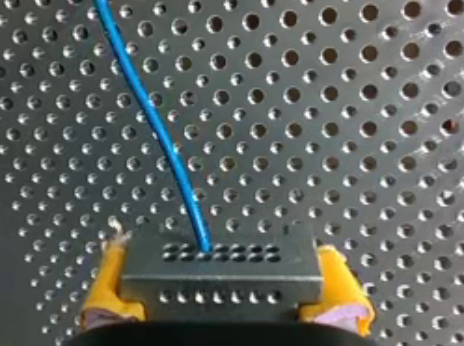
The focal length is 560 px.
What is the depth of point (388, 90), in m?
0.293
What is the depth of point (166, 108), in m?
0.328
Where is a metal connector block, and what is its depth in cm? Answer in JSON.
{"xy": [246, 281], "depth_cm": 11.0}
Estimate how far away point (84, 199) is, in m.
0.367
